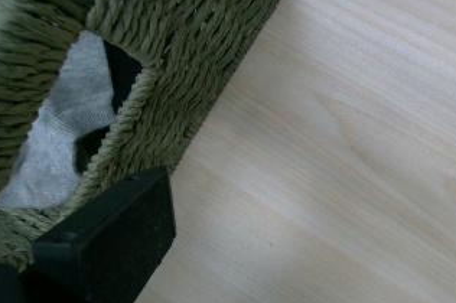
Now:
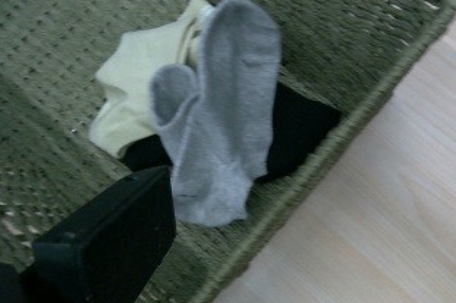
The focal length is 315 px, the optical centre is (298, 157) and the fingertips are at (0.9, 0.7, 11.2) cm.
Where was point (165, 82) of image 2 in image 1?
out of view
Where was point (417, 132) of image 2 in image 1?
[333, 29]
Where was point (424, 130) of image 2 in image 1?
[344, 25]
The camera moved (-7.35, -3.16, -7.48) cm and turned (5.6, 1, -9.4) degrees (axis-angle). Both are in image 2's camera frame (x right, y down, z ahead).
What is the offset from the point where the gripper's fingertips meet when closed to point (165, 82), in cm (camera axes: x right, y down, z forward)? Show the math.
In image 1: out of view, so can't triangulate
Estimated depth ≈ 20.6 cm
Right of the camera = (x - centre x) * depth / focal length = (165 - 298) * 20.6 / 315 = -8.7 cm
Down from the camera = (y - centre y) * depth / focal length = (82 - 157) * 20.6 / 315 = -4.9 cm
Offset = (right, down, depth) - fingertips = (-8.7, -4.9, 20.6) - (0.9, 0.7, 11.2) = (-9.6, -5.6, 9.4) cm
Is that point where the fingertips would close? no
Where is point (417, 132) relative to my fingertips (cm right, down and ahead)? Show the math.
In image 1: (333, 29)
Lens distortion: small
Without the rotation = (333, 29) rotated by (-5.6, -1, 9.4) degrees = (344, 70)
Disparity in x = 344 - 417 = -73 px
Pixels from centre = 344 - 298 = 46 px
Depth = (focal length * move right - pixels from centre * move ahead) / disparity = (315 * (-7.35) - 46 * (-7.48)) / (-73) = (-2315.25 - (-344.08)) / (-73) = -1971.17 / (-73) = 27.0 cm
Right of the camera = (x - centre x) * depth / focal length = (417 - 298) * 27.0 / 315 = 10.2 cm
Down from the camera = (y - centre y) * depth / focal length = (132 - 157) * 27.0 / 315 = -2.1 cm
Offset = (right, down, depth) - fingertips = (10.2, -2.1, 27.0) - (0.9, 0.7, 11.2) = (9.3, -2.8, 15.8) cm
Is that point where the fingertips would close? no
